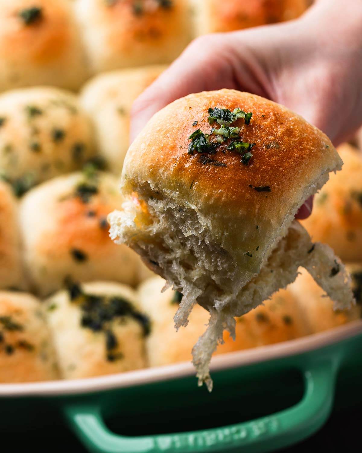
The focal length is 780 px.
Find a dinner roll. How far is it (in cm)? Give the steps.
Location: (226, 204)
Endpoints: (210, 386), (212, 91)
Apparent span = √((212 − 210)² + (386 − 91)²) = 295 px
Actual span ≈ 8.3 cm
Depth = focal length × actual span / apparent span = 780 × 8.3 / 295 = 21.9 cm
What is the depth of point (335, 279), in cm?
25.3
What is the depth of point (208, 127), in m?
0.215
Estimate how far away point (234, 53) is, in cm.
28.1
